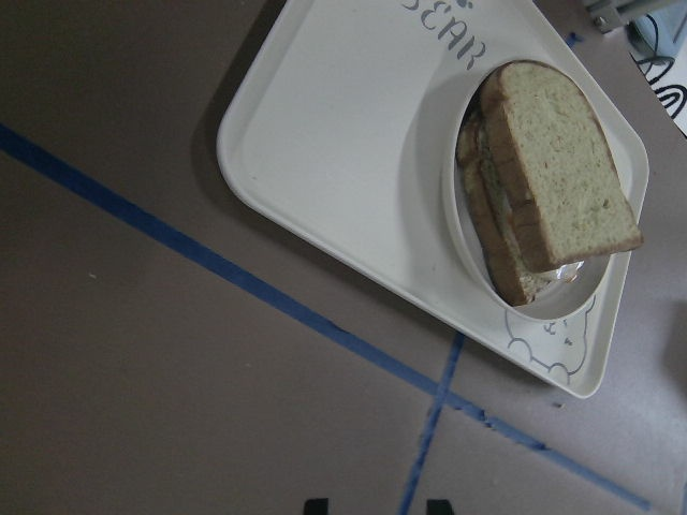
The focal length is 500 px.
- measured distance the point at column 10, row 441 to the point at column 274, row 309 (centimeters): 13.6
- measured distance the point at column 386, row 44 to the point at column 386, row 232 (centimeters): 12.3
- measured distance the point at column 219, row 477 to the point at column 624, row 490 (centimeters): 41.1
- the point at column 274, row 309 depth estimate (centimeters): 28.4
- camera depth of the point at column 10, row 441 (centimeters): 21.5
